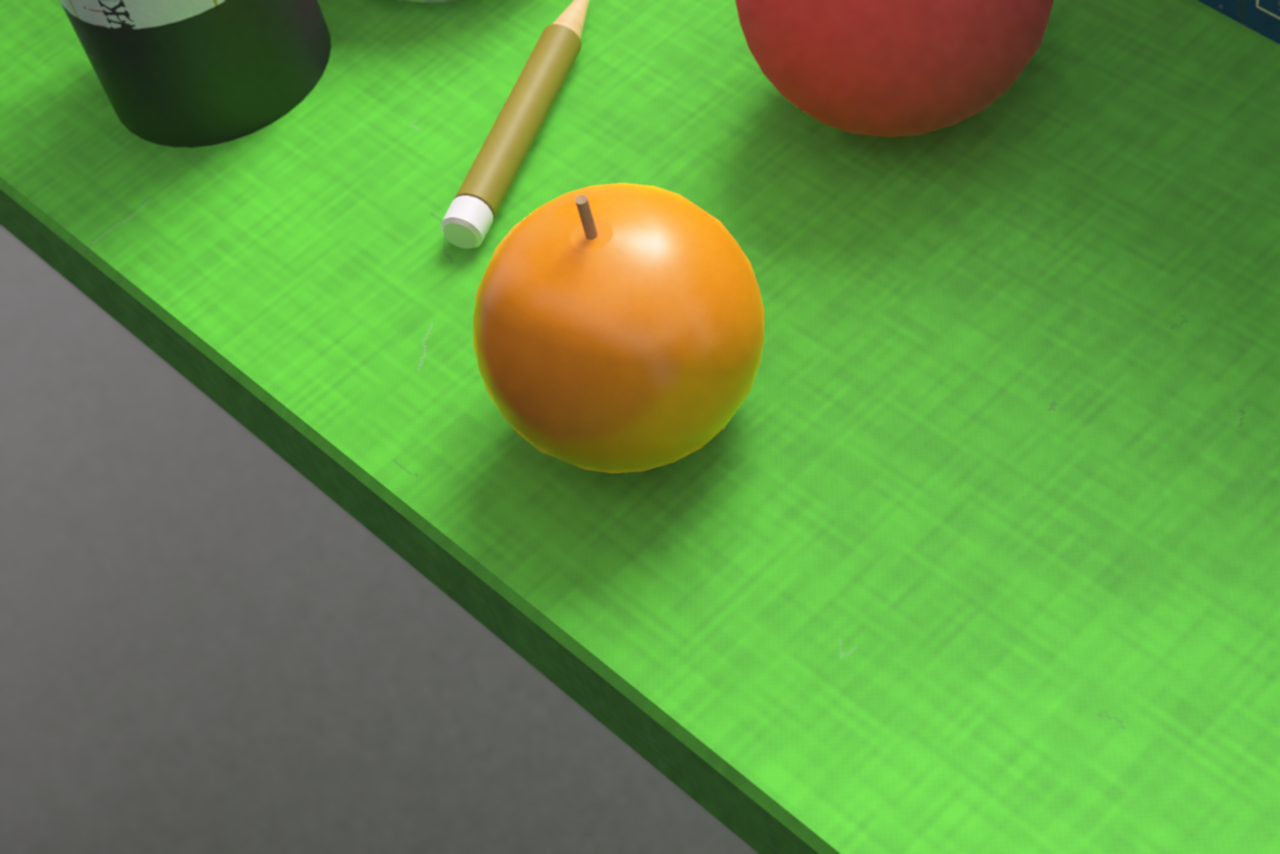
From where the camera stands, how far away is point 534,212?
452mm

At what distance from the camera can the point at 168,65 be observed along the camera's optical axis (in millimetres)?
541

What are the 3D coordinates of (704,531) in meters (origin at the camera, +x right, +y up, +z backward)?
(0.013, -0.022, -0.456)

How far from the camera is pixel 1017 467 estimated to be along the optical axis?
451mm

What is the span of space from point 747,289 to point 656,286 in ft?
0.08

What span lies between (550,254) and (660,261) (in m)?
0.02

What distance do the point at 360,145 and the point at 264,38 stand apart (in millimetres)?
35

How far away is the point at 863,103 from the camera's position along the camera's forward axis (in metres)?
0.48

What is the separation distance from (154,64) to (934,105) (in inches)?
7.59

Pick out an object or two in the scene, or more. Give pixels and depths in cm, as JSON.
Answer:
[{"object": "pen", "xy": [515, 130], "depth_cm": 53.0}]

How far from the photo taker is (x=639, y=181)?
1.721ft

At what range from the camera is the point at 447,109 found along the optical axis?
0.55 m

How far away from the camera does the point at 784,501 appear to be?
1.499ft

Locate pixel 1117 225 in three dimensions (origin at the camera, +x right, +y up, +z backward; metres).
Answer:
(0.105, 0.045, -0.488)

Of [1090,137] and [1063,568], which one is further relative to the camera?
[1090,137]

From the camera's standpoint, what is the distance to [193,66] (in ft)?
1.78

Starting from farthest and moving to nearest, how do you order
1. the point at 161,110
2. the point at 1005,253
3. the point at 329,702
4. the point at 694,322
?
the point at 329,702 > the point at 161,110 > the point at 1005,253 > the point at 694,322

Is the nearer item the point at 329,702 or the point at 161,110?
the point at 161,110
